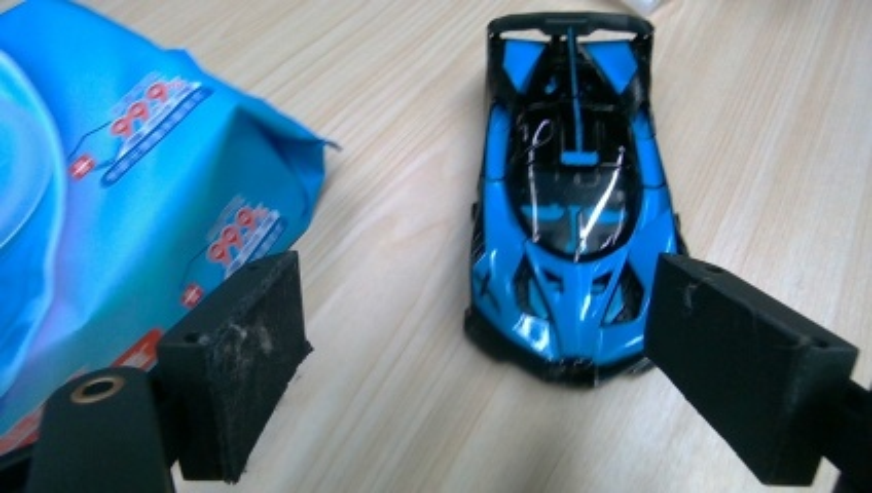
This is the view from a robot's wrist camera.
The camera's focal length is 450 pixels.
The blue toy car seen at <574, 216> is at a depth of 14.3 centimetres.
